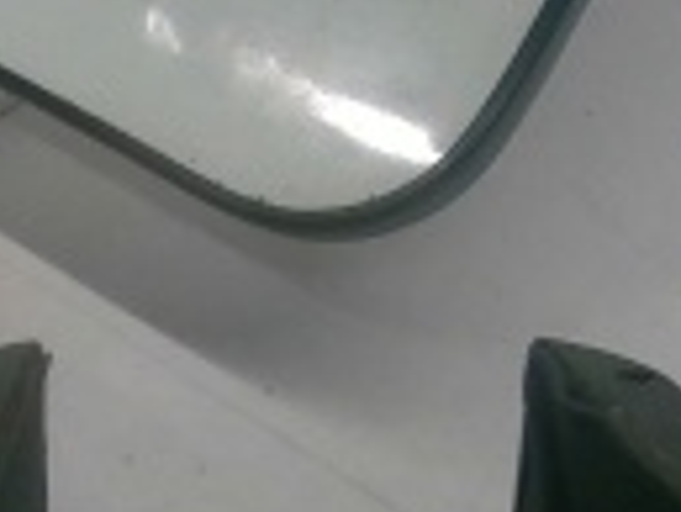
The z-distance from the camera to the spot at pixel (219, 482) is 17.8 centimeters.
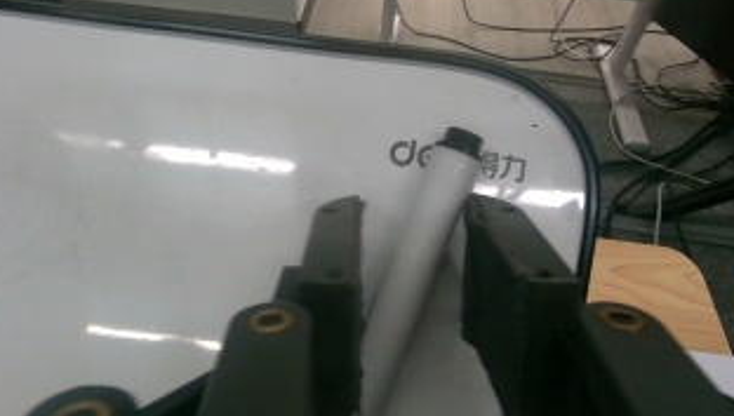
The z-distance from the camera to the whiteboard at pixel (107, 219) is 11.1 centimeters.
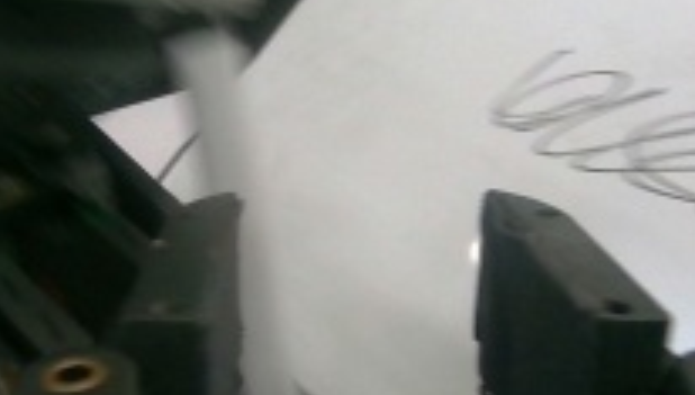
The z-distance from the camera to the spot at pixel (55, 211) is 14.3 centimeters.
